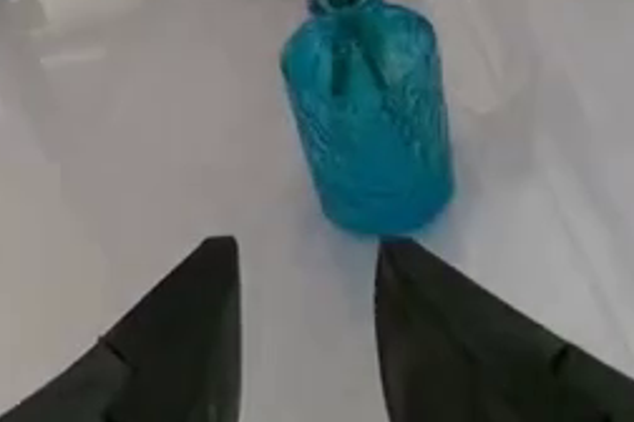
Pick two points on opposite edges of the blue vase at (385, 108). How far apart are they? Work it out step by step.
Actual size ≈ 6.0 cm
Edges: (297, 125), (441, 98)
Size in the image = √((441 - 297)² + (125 - 98)²) = 147 px
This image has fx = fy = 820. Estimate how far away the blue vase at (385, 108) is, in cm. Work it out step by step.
Depth = focal length · actual size / size in the image = 820 · 6.0 / 147 = 33.5 cm
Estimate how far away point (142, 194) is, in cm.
43.4
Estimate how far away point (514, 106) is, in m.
0.408
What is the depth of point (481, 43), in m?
0.452
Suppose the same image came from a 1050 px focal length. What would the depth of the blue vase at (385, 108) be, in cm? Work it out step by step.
Depth = focal length · actual size / size in the image = 1050 · 6.0 / 147 = 42.9 cm
